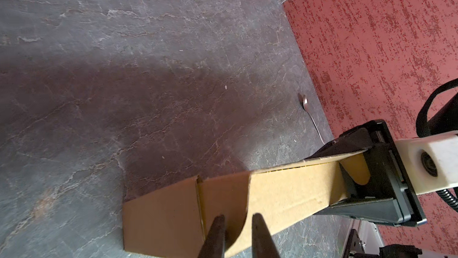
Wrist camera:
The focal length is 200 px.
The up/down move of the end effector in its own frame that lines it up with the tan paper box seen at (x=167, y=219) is 4 centimeters down.
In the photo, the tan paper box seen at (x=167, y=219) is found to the left of the gripper.
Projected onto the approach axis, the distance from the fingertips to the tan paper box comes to 3 centimeters.
